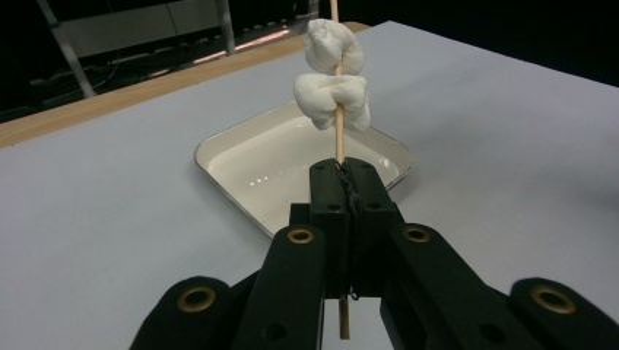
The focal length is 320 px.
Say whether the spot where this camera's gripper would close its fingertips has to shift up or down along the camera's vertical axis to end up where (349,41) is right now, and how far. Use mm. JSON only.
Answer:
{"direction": "up", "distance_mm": 50}

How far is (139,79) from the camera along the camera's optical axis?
173.3 cm

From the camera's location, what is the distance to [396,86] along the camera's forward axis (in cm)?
40.8

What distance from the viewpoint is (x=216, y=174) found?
281 millimetres

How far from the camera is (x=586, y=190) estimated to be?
0.889 feet

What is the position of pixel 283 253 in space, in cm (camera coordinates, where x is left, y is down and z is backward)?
(0.5, 1.6, -6.7)

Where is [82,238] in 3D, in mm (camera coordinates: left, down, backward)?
(167, 46, -231)

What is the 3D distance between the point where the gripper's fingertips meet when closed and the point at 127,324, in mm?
160

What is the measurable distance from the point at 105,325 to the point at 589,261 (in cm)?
31.8

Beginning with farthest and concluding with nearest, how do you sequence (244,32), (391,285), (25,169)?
1. (244,32)
2. (25,169)
3. (391,285)

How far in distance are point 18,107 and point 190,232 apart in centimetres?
164.5

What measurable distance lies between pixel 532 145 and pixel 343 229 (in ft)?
1.07

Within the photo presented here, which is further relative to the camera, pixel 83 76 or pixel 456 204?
pixel 83 76

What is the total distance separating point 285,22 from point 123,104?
2.31 meters

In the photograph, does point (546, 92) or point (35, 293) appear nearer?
point (35, 293)

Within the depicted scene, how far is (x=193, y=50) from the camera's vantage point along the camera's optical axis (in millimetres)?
2045

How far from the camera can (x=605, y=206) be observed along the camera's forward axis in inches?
10.12

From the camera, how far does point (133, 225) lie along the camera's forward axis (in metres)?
0.24

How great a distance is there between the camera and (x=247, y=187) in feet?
0.88

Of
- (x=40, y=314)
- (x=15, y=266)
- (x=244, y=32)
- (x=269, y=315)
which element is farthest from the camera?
(x=244, y=32)

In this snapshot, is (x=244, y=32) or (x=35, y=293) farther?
(x=244, y=32)

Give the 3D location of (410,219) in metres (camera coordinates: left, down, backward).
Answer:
(-0.079, 0.034, -0.246)

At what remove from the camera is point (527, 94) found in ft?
1.30

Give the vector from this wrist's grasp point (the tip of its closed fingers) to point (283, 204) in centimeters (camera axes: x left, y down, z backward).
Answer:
(3.0, 1.6, -14.1)

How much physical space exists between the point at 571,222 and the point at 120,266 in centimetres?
33.5

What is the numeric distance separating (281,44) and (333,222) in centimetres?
53.8

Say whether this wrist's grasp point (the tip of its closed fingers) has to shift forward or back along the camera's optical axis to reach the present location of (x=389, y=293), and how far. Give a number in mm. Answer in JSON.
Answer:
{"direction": "back", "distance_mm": 36}
